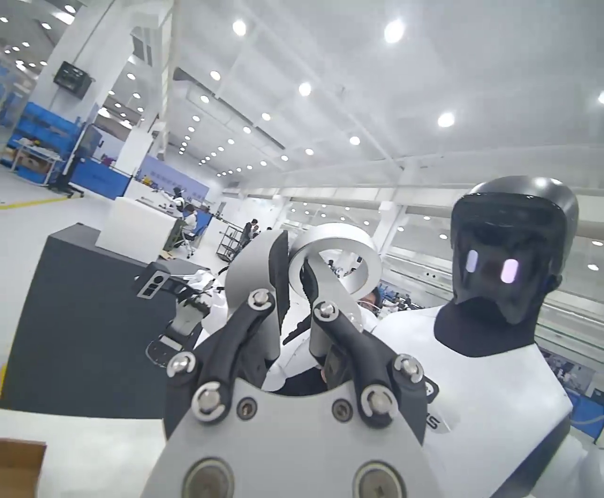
Question: I need the actual distance from the spot at (511,123) to the spot at (270,33), not the on-screen one. I need it in m.
Answer: 4.01

Question: Can you tell how far the spot at (511,123) is from the camera in m?
Answer: 3.15

Question: Please compute the straight-line distance between the spot at (272,102) and the spot at (503,222). I need it in m.
Answer: 5.85

Question: What's the depth of the spot at (484,167) in this frame in m?
Answer: 4.16

